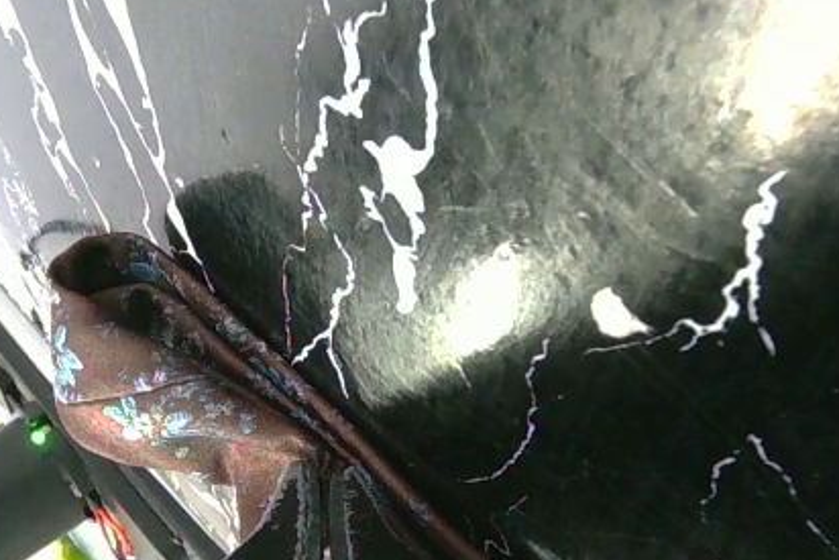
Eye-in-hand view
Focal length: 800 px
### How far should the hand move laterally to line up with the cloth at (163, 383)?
Left: 3.1cm.

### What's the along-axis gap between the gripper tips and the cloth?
1.4cm.

